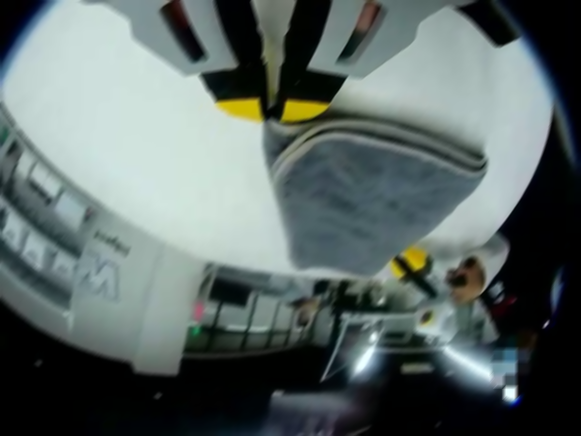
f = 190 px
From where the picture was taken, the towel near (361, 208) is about 6.5 in away.
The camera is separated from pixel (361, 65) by 2.0 in.
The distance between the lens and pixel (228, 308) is 135.6 in.
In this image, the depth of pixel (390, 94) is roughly 3.3 in.
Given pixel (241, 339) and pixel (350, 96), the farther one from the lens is pixel (241, 339).
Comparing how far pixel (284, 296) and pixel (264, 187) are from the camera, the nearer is pixel (264, 187).
